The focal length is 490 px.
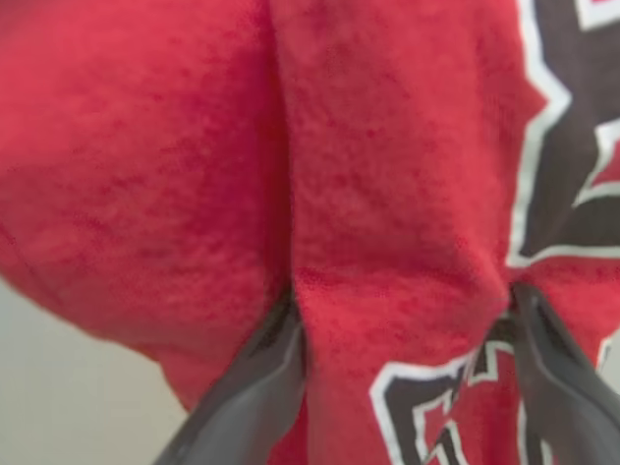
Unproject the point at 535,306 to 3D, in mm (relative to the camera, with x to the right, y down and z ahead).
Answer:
(43, 14, 86)

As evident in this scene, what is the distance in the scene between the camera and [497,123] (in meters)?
0.070

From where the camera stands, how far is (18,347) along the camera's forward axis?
2.650 feet

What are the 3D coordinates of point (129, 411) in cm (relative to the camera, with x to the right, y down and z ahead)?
(-24.3, 24.5, 69.9)

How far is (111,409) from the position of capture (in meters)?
0.704

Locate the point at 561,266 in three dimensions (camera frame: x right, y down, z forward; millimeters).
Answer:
(50, 7, 89)

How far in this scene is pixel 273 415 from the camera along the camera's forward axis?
0.267 ft

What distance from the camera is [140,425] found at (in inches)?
26.72

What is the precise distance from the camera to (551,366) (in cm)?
7.3

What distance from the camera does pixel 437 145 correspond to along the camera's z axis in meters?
0.069

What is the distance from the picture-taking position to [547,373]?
0.072 m

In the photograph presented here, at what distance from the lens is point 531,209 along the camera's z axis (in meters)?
0.077

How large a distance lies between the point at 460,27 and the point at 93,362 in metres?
0.821
